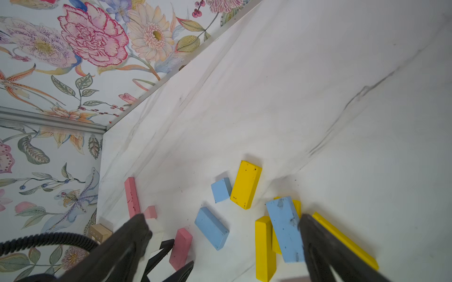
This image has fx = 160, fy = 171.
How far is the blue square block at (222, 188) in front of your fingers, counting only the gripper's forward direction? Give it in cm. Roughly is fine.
About 13 centimeters, forward only.
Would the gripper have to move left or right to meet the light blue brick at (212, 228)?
Going by the photo, left.
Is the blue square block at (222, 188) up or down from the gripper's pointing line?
Move the gripper down.
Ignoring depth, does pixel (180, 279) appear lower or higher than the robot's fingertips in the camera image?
In the camera image, pixel (180, 279) appears lower than the robot's fingertips.
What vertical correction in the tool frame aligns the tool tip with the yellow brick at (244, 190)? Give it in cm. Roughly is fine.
The gripper should go 8 centimeters down.
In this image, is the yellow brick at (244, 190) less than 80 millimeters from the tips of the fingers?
no
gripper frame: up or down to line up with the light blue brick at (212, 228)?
Move down.
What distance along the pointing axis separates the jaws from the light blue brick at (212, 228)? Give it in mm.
I'd say 103 millimeters.
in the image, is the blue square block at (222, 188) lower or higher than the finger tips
The blue square block at (222, 188) is higher in the image.
